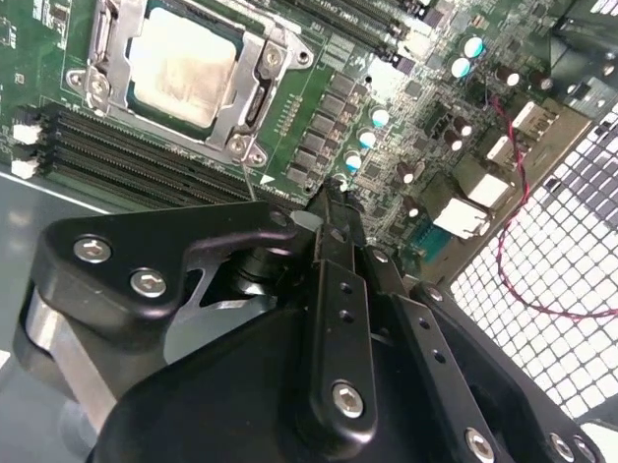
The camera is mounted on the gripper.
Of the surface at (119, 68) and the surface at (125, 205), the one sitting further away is the surface at (125, 205).
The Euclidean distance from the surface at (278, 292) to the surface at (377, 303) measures 0.028m.
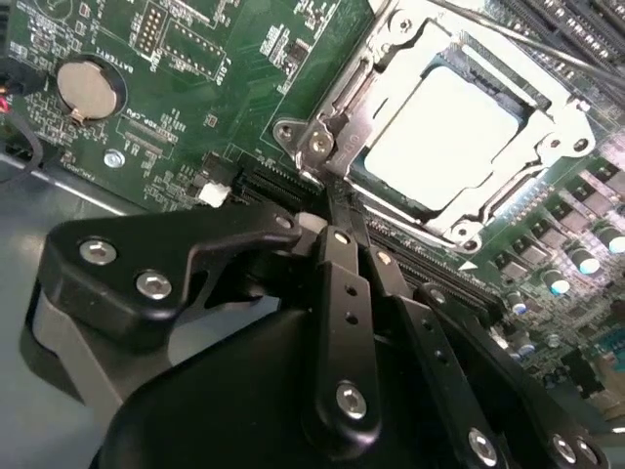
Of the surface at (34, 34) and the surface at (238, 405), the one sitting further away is the surface at (34, 34).
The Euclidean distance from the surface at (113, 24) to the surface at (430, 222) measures 0.133m.
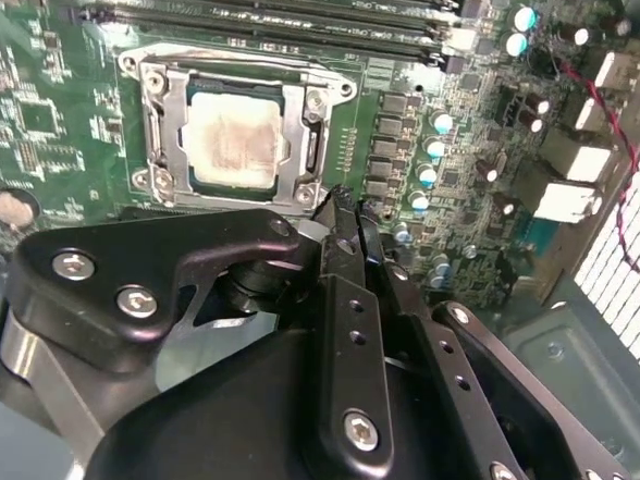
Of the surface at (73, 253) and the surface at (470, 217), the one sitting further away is the surface at (470, 217).
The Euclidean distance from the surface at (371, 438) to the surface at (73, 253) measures 0.056m.
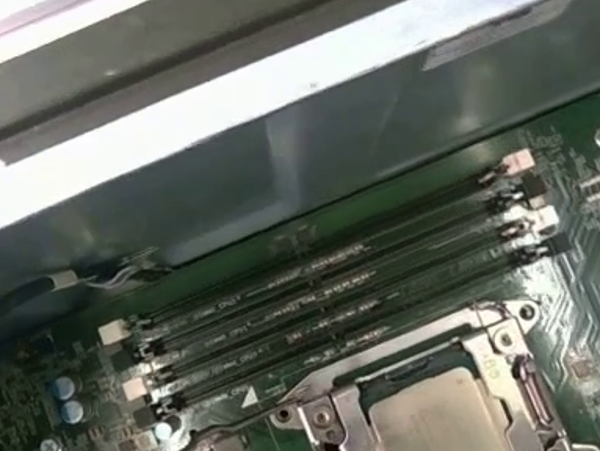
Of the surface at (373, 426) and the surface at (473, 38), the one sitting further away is the surface at (373, 426).
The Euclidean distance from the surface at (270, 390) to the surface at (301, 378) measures 0.012m.
